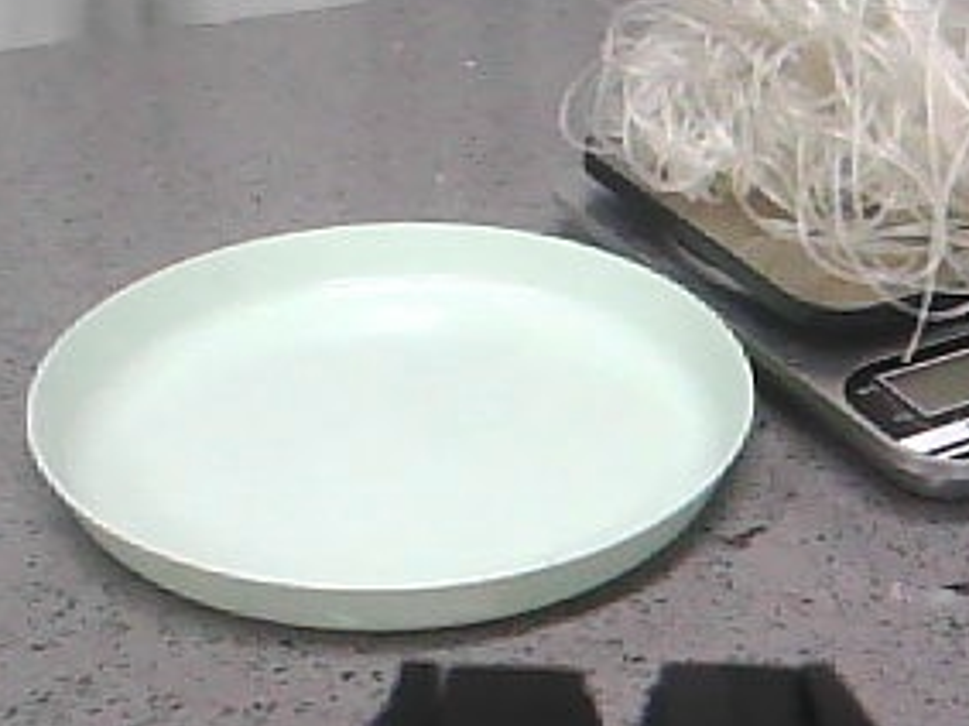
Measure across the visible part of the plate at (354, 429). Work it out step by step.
Physical span ≈ 17.9 cm
Opposite edges: (29, 426), (748, 426)
Span in pixels = 748 - 29 = 719 px
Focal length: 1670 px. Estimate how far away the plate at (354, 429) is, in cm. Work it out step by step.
Distance = focal length * physical span / span in pixels = 1670 * 17.9 / 719 = 41.6 cm
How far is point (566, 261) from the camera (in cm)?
50.8
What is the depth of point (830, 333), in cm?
46.2
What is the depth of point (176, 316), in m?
0.479
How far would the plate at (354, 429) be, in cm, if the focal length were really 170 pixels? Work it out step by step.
Distance = focal length * physical span / span in pixels = 170 * 17.9 / 719 = 4.2 cm
